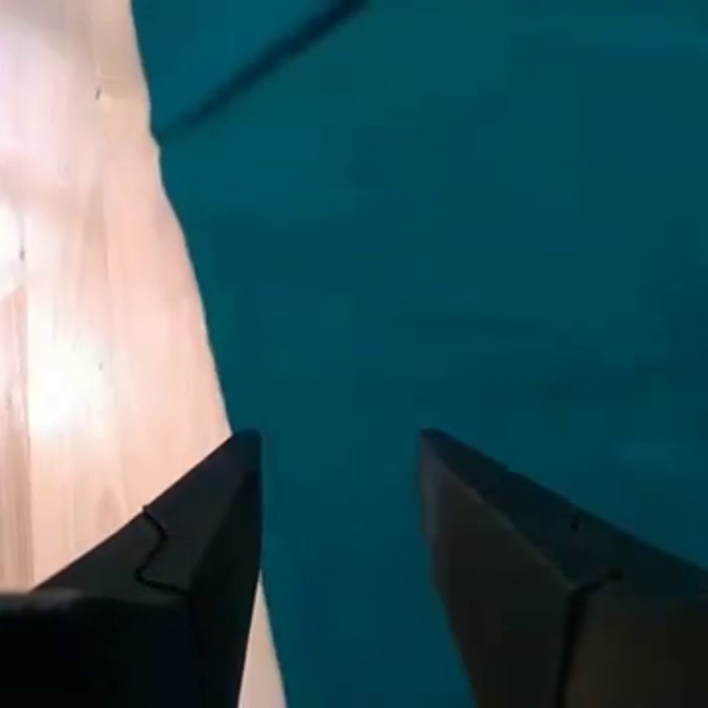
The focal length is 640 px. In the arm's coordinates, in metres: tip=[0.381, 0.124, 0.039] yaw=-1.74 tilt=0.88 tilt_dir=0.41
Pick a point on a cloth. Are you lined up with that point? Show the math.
Cloth: pixel (545, 236)
Going straight down, the gripper lands at: (454, 496)
Gap right in the picture ≈ 0.028 m
Gap up in the picture ≈ 0.060 m
Picture right, in the arm's axes = (cos(yaw), sin(yaw)) = (cos(-1.74), sin(-1.74)) = (-0.168, -0.986)
Picture up, in the arm's axes = (-sin(yaw), cos(yaw)) = (0.986, -0.168)
Move = gap right * picture right + gap up * picture up = 0.028 * (-0.168, -0.986) + 0.060 * (0.986, -0.168) = (0.054, -0.038) m
New position = tip + move = (0.381, 0.124) + (0.054, -0.038) = (0.435, 0.086) m
Length of the move = sqrt(0.054^2 + (-0.038)^2) = 0.066 m
Lined up (within 0.02 m)? 0.066 >= 0.02, so no
